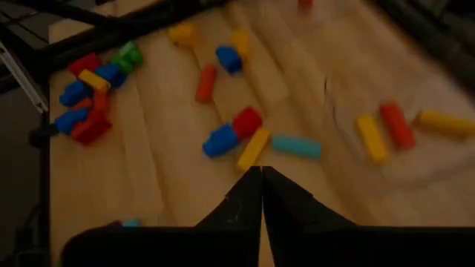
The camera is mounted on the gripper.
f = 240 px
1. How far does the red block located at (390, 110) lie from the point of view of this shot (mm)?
378 mm
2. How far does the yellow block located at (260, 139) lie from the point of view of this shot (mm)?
391 mm
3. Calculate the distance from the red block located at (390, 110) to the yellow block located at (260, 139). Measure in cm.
21 cm
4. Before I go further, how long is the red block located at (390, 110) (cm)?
8 cm
